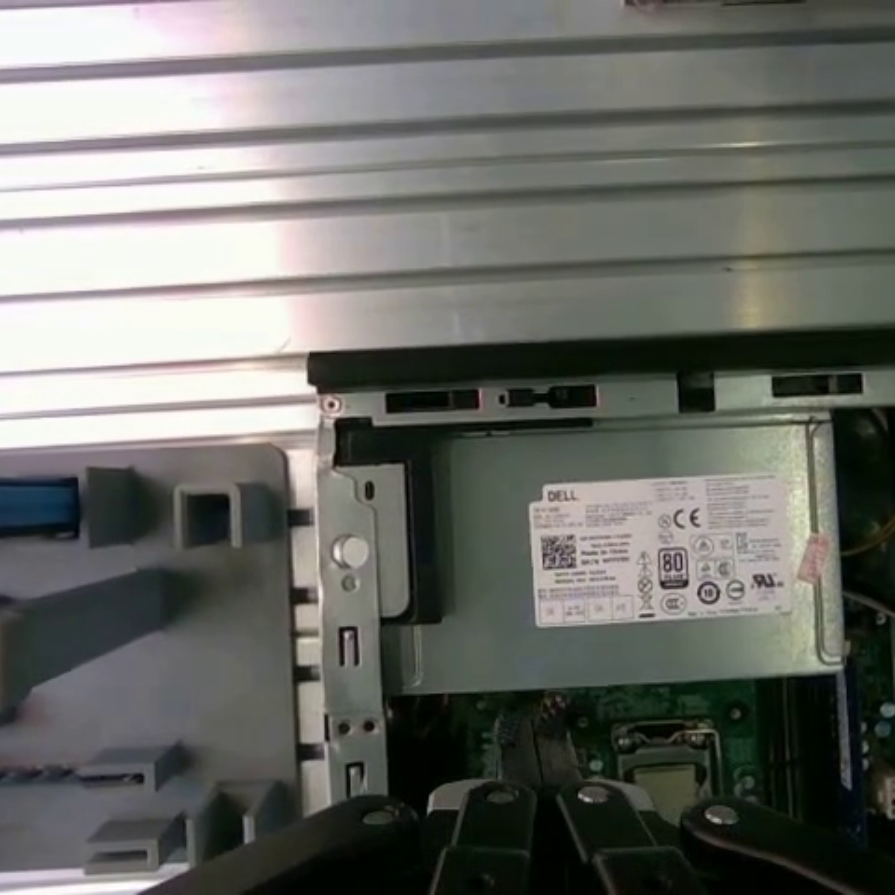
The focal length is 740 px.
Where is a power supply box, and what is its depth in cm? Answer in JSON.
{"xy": [638, 552], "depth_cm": 22.0}
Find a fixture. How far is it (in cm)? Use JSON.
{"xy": [127, 763], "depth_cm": 34.2}
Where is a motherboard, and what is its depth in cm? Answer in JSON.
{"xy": [741, 729], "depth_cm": 35.7}
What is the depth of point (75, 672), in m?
0.36
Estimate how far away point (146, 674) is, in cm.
36.6
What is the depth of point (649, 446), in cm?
22.0
